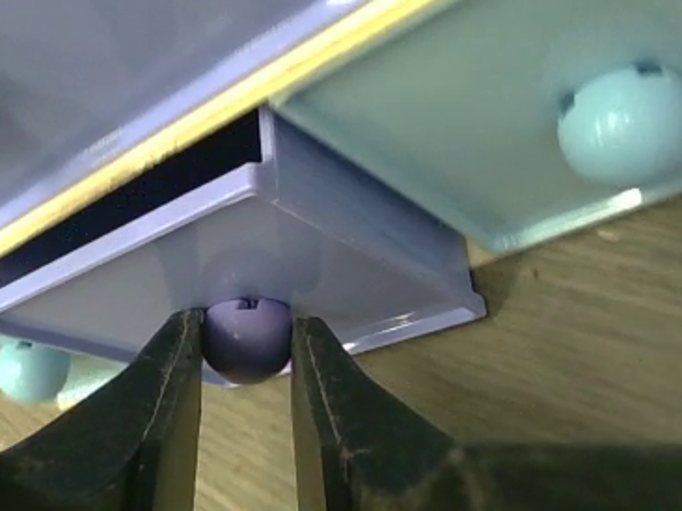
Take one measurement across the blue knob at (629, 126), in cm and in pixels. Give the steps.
True size ≈ 1.7 cm
Edge pixels: (608, 71), (651, 180)
Size in the image = √((651 − 608)² + (180 − 71)²) = 117 px
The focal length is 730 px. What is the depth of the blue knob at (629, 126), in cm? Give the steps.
Depth = focal length × true size ÷ size in the image = 730 × 1.7 ÷ 117 = 10.6 cm
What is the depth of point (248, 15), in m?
0.10
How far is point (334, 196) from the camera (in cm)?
12.2
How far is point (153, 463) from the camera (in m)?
0.08
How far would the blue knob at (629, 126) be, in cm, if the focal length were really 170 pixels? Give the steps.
Depth = focal length × true size ÷ size in the image = 170 × 1.7 ÷ 117 = 2.5 cm
